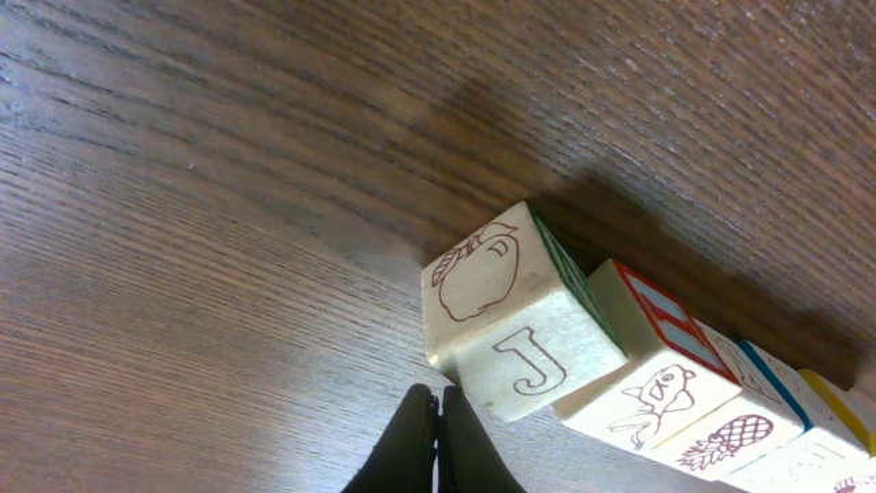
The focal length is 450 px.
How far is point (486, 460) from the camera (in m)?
0.062
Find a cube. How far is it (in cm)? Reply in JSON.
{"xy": [522, 344], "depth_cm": 8.3}
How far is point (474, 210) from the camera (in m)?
0.101
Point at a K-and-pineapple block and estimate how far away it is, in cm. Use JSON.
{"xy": [756, 423], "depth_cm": 10.2}
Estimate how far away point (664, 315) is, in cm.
10.1
